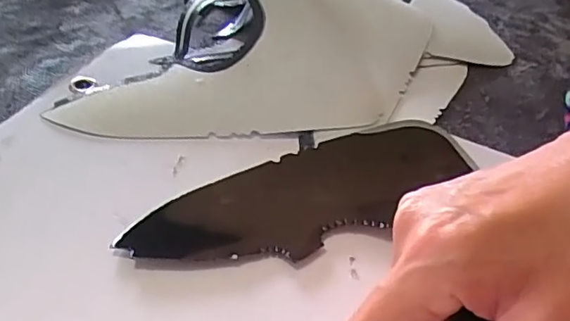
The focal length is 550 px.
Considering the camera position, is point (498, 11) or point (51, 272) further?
point (498, 11)

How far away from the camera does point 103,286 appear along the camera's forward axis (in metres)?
0.222

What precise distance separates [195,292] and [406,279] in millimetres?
93

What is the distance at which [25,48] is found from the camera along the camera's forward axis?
0.357 meters

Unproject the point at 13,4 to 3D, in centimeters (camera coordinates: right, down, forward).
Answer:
(-20.1, -11.6, 40.5)

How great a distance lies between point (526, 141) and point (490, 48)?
10.9cm

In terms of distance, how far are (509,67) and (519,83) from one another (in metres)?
0.021

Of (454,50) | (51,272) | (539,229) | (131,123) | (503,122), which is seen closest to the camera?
(539,229)

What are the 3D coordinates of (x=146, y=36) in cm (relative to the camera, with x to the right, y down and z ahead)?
(-9.6, -8.5, 37.7)

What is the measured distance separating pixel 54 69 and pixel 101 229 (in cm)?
14.6

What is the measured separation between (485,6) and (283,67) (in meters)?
0.239

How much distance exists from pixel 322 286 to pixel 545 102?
226 millimetres

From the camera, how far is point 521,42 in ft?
1.423

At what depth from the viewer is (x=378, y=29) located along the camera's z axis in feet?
1.290

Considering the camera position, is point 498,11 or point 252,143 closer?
point 252,143

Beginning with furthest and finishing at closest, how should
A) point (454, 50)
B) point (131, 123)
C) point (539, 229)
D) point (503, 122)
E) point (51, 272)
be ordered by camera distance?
point (454, 50), point (503, 122), point (131, 123), point (51, 272), point (539, 229)

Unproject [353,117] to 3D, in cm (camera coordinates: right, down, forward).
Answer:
(3.9, -2.4, 31.4)

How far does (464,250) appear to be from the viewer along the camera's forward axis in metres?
0.164

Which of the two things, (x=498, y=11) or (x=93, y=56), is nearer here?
(x=93, y=56)

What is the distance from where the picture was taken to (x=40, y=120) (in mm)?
296

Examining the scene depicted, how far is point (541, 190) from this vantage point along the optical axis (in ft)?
0.578

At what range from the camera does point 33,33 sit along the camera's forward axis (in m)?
0.374

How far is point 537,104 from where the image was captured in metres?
0.364
